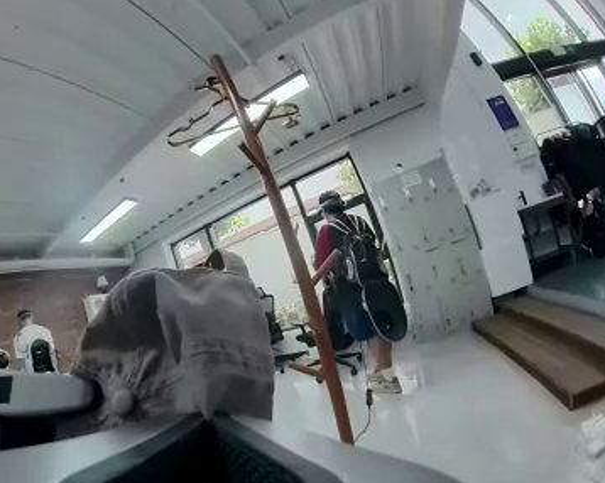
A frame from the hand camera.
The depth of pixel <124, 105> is 174.7 cm.
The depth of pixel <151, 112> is 199.5 cm.
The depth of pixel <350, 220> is 207.0 cm.
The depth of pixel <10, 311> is 194.2 cm.
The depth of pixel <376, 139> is 363.8 cm.
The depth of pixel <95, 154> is 200.2 cm.
